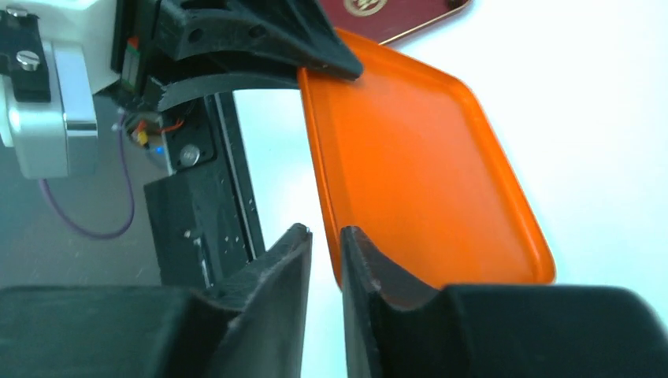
| camera-to-point (x=485, y=162) distance | 29 centimetres. |
| distance from point (x=287, y=227) to point (x=208, y=264) | 12 centimetres. |
| Distance (point (x=611, y=40), point (x=485, y=162)) | 24 centimetres. |
| viewer distance to point (x=447, y=361) | 3 centimetres. |
| point (x=28, y=255) depth value | 53 centimetres. |
| range to point (x=208, y=264) | 45 centimetres. |
| sensor-to-point (x=655, y=146) distance | 34 centimetres. |
| point (x=611, y=40) z distance from camera | 36 centimetres. |
